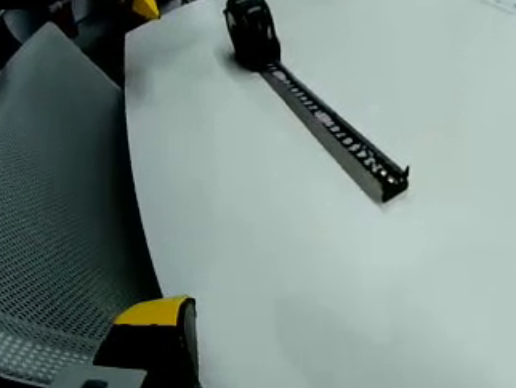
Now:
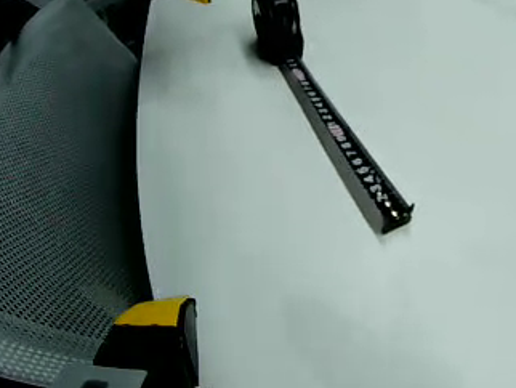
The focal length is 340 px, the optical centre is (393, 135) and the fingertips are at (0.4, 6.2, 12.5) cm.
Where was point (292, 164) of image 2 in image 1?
[284, 153]
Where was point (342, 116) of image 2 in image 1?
[327, 104]
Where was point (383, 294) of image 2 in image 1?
[385, 267]
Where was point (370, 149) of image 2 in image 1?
[358, 129]
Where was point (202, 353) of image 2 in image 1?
[203, 355]
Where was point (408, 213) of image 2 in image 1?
[404, 178]
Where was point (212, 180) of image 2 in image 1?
[208, 178]
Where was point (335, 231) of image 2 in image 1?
[332, 210]
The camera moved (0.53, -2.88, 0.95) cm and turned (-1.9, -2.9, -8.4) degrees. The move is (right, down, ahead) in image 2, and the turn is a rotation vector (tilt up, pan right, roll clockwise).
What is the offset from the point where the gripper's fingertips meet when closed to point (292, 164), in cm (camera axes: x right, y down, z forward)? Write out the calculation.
Match in image 1: (284, 153)
Lens distortion: small
Without the rotation = (284, 153) rotated by (1.9, 2.9, 8.4) degrees = (302, 127)
Shift in y = 127 - 164 = -37 px
Pixels from centre = 127 - 135 = -8 px
Depth = (focal length * move down - pixels from centre * move ahead) / shift = (340 * (-2.88) - (-8) * 0.95) / (-37) = (-979.2 - (-7.6)) / (-37) = -971.6 / (-37) = 26.3 cm
Right of the camera ~ -8.1 cm
Down from the camera ~ 2.3 cm
Offset = (right, down, depth) - fingertips = (-8.1, 2.3, 26.3) - (0.4, 6.2, 12.5) = (-8.5, -3.9, 13.8) cm
Between the fingers? no
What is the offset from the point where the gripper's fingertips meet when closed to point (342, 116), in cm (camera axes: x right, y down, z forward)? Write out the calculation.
Match in image 1: (327, 104)
Lens distortion: small
Without the rotation = (327, 104) rotated by (1.9, 2.9, 8.4) degrees = (350, 85)
Shift in y = 85 - 116 = -31 px
Pixels from centre = 85 - 135 = -50 px
Depth = (focal length * move down - pixels from centre * move ahead) / shift = (340 * (-2.88) - (-50) * 0.95) / (-31) = (-979.2 - (-47.5)) / (-31) = -931.7 / (-31) = 30.1 cm
Right of the camera = (x - centre x) * depth / focal length = (342 - 393) * 30.1 / 340 = -4.5 cm
Down from the camera = (y - centre y) * depth / focal length = (116 - 135) * 30.1 / 340 = -1.7 cm
Offset = (right, down, depth) - fingertips = (-4.5, -1.7, 30.1) - (0.4, 6.2, 12.5) = (-4.9, -7.9, 17.6) cm
Between the fingers? no
